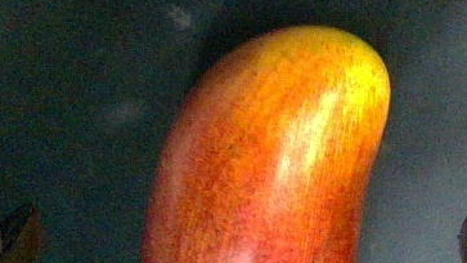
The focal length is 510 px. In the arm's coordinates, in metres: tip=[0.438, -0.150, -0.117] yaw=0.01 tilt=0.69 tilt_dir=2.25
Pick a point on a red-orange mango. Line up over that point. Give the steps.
Red-orange mango: pixel (259, 214)
Spot straight below the gripper: (288, 205)
Error right in the picture ≈ -0.007 m
Error up in the picture ≈ -0.003 m
Picture right, in the arm's axes = (cos(yaw), sin(yaw)) = (cos(0.01), sin(0.01)) = (1.000, 0.010)
Picture up, in the arm's axes = (-sin(yaw), cos(yaw)) = (-0.010, 1.000)
Move = error right × picture right + error up × picture up = -0.007 × (1.000, 0.010) + (-0.003) × (-0.010, 1.000) = (-0.007, -0.003) m
Goal = tip + move = (0.438, -0.150) + (-0.007, -0.003) = (0.431, -0.153) m
Length of the move = √((-0.007)² + (-0.003)²) = 0.008 m
Already lined up (within 0.02 m)? 0.008 < 0.02, so yes
